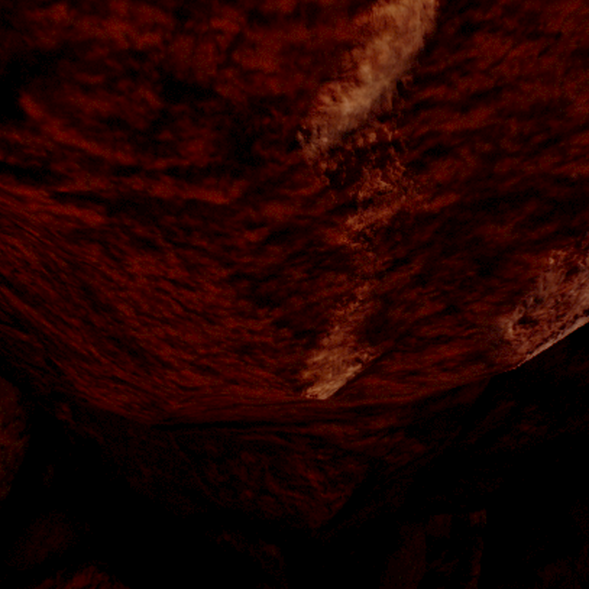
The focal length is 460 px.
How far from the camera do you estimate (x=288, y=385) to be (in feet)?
10.2

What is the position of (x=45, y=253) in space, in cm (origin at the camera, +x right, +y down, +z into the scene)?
(-151, -26, 299)

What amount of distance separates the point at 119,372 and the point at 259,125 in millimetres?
2536

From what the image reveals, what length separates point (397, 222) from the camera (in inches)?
93.8

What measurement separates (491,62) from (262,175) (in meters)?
1.10

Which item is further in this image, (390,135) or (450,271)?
(450,271)

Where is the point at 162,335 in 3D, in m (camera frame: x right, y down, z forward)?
(-0.80, 0.24, 2.99)

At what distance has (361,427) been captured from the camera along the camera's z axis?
4912 mm

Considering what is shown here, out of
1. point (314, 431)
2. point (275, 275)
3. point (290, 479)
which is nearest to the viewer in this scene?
point (275, 275)

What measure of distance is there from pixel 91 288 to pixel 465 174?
230 cm

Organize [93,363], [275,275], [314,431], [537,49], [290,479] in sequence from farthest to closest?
[290,479], [314,431], [93,363], [275,275], [537,49]

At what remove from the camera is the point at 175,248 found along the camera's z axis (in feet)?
7.88

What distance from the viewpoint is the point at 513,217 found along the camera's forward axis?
8.38 feet

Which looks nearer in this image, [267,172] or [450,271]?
[267,172]

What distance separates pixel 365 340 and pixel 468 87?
1.67 meters

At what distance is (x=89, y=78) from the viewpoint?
5.76 ft

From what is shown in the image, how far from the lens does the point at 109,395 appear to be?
13.7 feet

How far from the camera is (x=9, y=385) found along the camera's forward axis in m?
6.77

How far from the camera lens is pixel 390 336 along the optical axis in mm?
3116

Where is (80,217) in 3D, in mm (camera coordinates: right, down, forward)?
(-1053, -391, 2400)

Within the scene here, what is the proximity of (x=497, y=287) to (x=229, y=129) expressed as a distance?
6.60 feet

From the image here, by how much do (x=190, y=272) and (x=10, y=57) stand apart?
1.19 meters

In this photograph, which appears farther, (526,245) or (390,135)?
(526,245)
